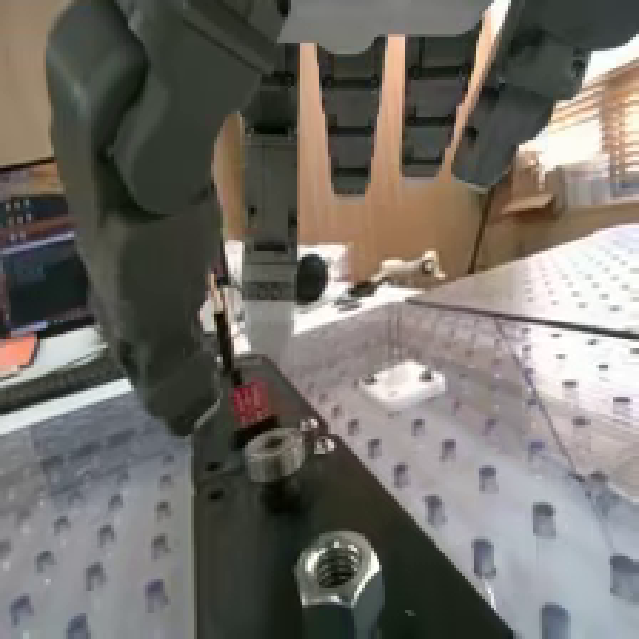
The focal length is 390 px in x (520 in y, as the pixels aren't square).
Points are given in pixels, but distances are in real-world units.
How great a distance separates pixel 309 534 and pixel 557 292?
315 millimetres

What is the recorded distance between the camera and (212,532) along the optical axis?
0.14 m

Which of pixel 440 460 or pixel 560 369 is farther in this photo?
pixel 560 369

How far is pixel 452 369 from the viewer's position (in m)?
0.25

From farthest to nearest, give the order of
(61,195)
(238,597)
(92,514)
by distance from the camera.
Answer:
(61,195) → (92,514) → (238,597)

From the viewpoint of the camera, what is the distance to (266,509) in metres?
0.15

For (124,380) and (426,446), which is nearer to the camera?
(426,446)

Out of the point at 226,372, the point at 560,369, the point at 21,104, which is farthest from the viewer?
the point at 21,104

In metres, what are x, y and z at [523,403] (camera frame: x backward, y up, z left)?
(-0.190, -0.032, -0.098)

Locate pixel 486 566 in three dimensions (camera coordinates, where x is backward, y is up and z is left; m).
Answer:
(-0.113, -0.055, -0.048)

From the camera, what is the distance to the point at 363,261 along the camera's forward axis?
286.2cm

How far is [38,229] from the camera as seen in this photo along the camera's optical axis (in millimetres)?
931

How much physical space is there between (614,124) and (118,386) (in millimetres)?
2674

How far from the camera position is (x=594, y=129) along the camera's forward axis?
232.2 cm

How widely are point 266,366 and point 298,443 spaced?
0.17 metres

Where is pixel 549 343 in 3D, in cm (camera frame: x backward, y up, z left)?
(-25.0, -1.2, -14.5)

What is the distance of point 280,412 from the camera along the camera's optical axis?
226 mm

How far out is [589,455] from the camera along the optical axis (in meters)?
0.15

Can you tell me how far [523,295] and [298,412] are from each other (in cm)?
25.8

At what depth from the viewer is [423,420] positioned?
199 mm

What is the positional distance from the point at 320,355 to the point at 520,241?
2994mm

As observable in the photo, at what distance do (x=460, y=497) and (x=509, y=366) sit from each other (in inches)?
4.46

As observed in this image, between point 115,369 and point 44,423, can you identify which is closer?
point 44,423
